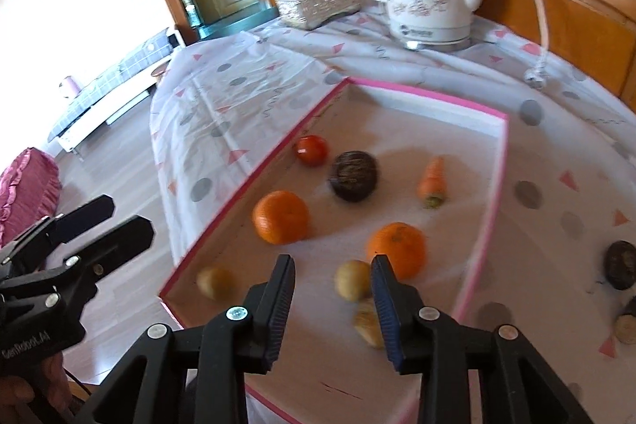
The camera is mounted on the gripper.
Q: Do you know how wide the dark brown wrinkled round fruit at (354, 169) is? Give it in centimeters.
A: It's about 3.8 centimeters across.
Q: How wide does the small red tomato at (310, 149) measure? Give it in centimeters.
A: Maybe 3.0 centimeters.
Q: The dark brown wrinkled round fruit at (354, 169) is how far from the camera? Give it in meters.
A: About 0.217 meters from the camera.
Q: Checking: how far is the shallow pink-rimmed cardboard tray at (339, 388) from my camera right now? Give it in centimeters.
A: 14.1 centimeters.
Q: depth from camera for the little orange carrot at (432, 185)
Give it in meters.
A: Looks like 0.201 meters.
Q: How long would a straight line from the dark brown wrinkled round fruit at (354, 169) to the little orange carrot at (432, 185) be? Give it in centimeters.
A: The distance is about 6.3 centimeters.
